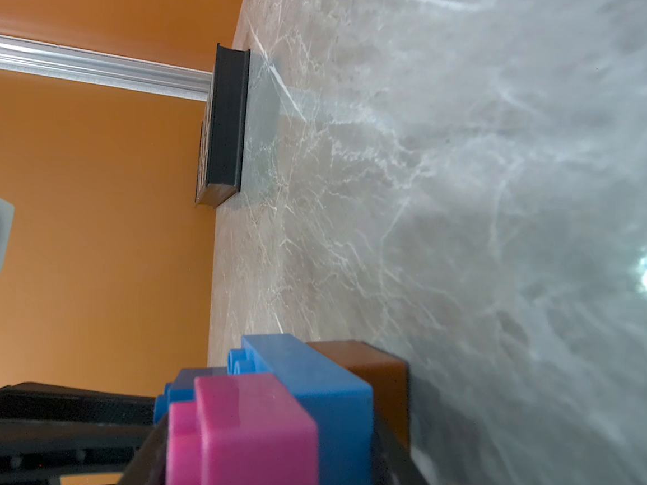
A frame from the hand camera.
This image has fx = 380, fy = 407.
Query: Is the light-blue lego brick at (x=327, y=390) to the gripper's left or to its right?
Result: right
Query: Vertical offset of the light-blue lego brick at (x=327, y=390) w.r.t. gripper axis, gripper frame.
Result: 1.9 cm up
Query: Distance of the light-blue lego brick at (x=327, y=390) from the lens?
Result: approximately 8.3 cm
